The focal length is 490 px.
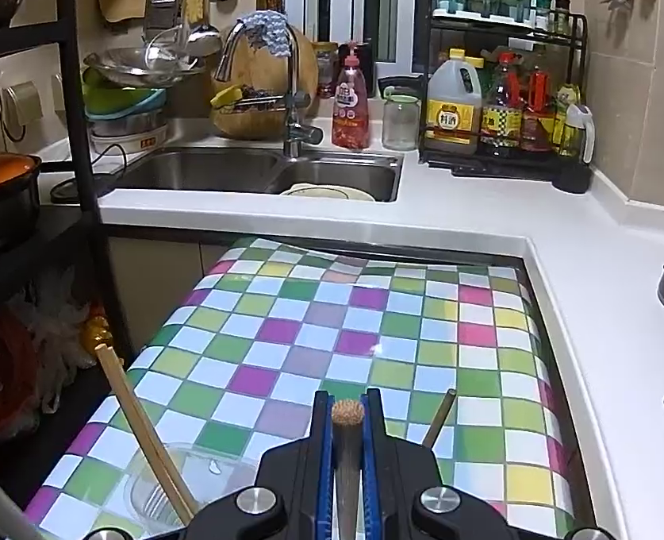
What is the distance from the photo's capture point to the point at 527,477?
1.330 feet

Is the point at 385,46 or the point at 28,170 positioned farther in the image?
the point at 385,46

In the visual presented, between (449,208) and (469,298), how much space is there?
25.8 cm

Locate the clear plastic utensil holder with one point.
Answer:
(153, 495)

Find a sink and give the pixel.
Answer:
[259, 170]

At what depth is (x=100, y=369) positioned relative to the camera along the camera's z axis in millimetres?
1015

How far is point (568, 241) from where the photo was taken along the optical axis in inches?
30.39

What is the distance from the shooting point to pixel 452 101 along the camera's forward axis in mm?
1077

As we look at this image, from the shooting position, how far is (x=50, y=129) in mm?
1145

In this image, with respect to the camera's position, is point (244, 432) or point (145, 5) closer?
point (244, 432)

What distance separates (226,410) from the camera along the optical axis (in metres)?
0.498

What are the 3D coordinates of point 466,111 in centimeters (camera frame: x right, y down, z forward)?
(31.3, -37.5, 107.6)

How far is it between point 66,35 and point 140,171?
52.0cm

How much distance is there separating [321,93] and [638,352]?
104.2cm

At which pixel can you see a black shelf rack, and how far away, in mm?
(5, 256), 714 mm

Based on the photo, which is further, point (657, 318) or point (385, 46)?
point (385, 46)

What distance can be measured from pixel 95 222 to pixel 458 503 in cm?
95.8

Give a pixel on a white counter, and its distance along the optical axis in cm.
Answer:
(585, 277), 65.8 cm

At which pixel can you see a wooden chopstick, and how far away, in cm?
(347, 414), 11.0 cm

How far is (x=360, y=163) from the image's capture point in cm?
121.4

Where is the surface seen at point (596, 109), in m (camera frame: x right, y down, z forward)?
(0.614, -0.379, 0.973)

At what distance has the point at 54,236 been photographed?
784 millimetres
